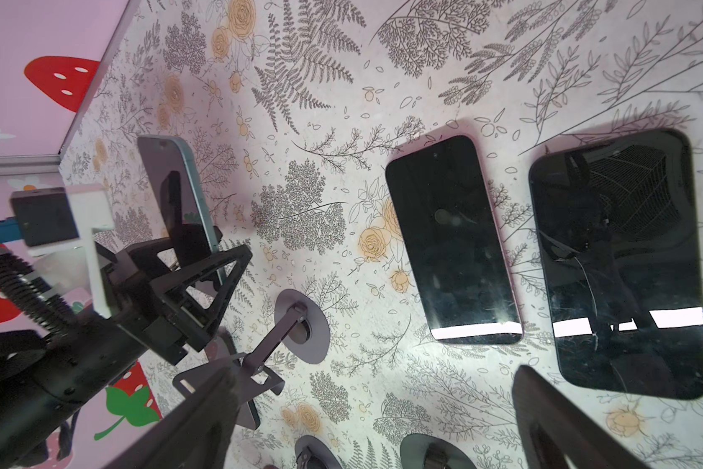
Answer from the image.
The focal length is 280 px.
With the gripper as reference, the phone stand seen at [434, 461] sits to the right.
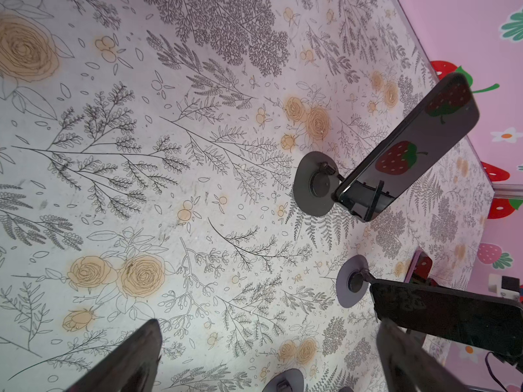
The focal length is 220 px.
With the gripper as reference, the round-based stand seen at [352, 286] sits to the right.
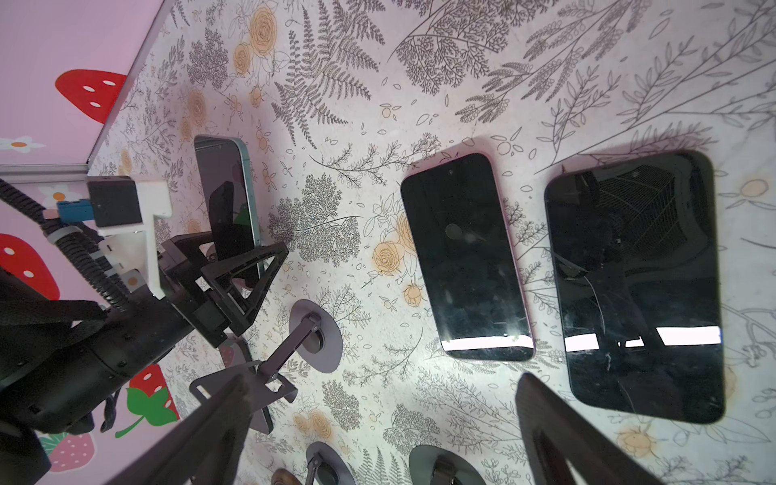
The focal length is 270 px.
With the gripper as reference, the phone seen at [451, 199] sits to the right.
